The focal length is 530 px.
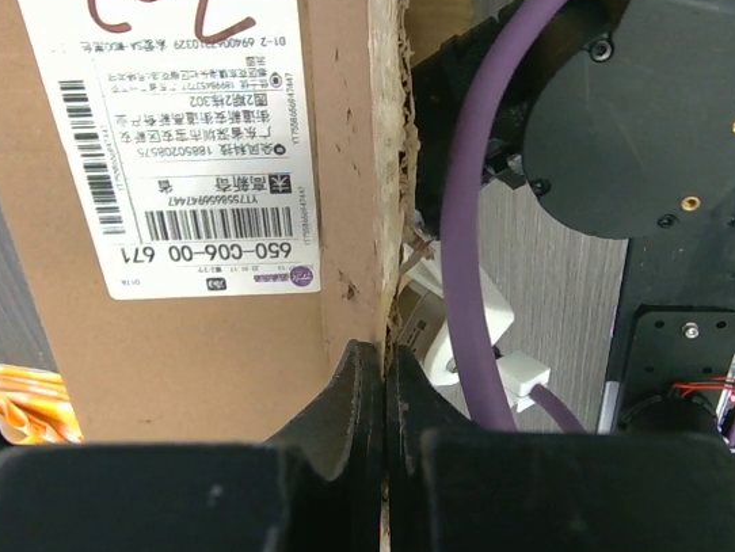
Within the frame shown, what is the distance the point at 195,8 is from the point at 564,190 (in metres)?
0.10

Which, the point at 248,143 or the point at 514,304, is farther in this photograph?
the point at 514,304

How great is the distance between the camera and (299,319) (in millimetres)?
163

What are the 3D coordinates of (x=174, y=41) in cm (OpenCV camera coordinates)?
(-4.6, -5.6, 13.0)

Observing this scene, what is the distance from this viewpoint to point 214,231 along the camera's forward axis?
0.15m

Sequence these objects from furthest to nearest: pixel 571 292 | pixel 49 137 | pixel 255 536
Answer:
pixel 571 292
pixel 49 137
pixel 255 536

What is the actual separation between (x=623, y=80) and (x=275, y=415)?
0.14 meters

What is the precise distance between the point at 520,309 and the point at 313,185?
270 mm

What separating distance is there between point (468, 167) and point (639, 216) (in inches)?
2.06

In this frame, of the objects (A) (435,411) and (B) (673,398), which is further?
(B) (673,398)

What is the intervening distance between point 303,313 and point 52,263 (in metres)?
0.07

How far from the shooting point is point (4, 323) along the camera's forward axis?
466 mm

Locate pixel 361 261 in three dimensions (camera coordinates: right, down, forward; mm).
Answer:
(-1, -4, 137)

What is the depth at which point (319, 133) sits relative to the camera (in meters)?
0.14

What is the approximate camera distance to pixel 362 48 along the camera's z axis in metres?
0.12

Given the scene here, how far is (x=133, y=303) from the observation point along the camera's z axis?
0.16 m

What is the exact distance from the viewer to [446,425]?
8.5 centimetres

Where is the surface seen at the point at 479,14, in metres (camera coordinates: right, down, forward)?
(0.061, -0.142, 0.288)

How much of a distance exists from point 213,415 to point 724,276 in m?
0.33

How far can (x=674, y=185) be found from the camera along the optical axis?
0.13 meters

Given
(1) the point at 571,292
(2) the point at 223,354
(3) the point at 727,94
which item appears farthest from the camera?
(1) the point at 571,292

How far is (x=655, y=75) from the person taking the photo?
0.380 ft

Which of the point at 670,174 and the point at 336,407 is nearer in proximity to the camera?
the point at 336,407
